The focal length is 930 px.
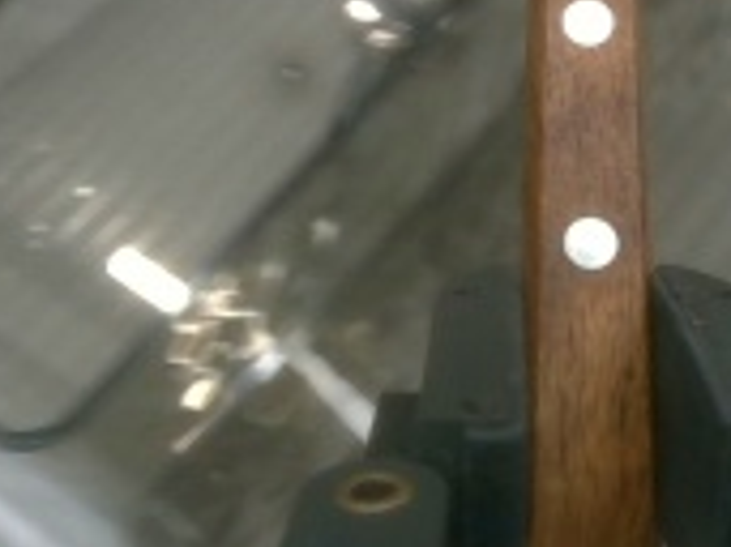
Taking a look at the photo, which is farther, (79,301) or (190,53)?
(190,53)

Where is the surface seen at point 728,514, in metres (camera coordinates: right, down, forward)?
(0.028, 0.018, 0.067)

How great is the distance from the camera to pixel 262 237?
0.850 feet

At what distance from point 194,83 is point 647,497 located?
0.239m

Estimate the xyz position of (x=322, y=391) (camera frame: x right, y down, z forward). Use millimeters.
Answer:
(-10, 29, 232)

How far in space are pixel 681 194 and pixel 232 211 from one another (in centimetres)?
12.4

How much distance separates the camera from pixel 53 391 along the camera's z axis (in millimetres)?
243

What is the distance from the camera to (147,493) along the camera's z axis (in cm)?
22.5

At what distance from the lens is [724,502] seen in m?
0.067

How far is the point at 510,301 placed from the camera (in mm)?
86

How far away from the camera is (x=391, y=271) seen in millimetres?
247

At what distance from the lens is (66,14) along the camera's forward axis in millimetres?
313

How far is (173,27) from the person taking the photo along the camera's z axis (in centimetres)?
30.7

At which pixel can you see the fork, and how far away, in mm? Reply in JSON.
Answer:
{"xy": [587, 365], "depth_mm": 83}

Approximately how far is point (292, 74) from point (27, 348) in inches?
4.28

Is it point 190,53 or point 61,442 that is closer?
point 61,442

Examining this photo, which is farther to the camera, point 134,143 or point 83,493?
point 134,143

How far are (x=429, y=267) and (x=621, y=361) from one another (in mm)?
164
